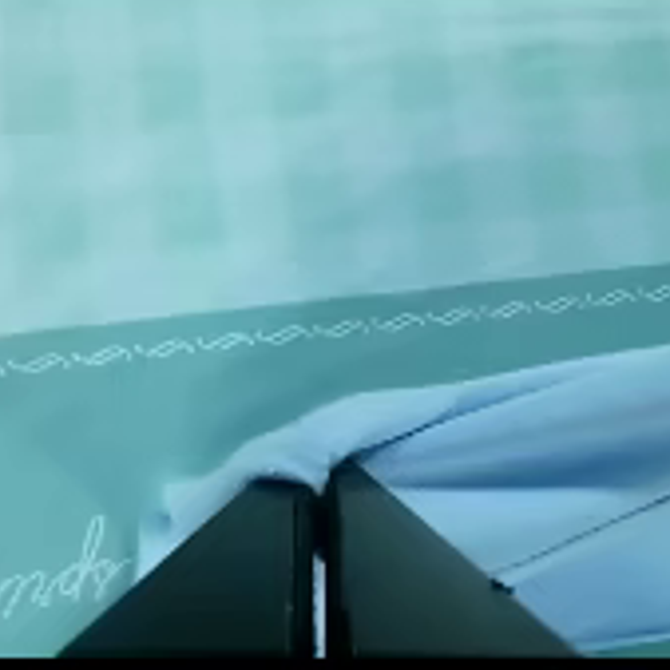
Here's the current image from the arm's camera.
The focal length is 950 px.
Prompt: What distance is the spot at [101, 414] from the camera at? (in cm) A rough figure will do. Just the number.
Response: 54

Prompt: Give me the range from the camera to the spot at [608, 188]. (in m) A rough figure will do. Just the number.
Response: 0.61

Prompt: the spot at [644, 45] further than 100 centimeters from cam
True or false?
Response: False.

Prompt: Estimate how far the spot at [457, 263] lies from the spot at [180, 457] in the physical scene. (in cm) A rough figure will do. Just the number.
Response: 21

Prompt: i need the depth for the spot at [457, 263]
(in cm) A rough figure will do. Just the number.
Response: 59

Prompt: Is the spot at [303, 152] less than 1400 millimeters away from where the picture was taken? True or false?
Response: True.

